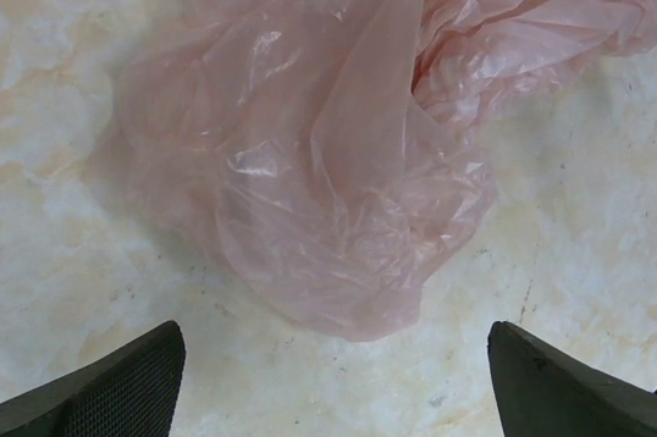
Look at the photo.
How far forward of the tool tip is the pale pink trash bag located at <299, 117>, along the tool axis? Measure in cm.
6.6 centimeters.

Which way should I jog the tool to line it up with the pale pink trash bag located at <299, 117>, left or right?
Left.

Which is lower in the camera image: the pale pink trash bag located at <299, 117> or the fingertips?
The fingertips.

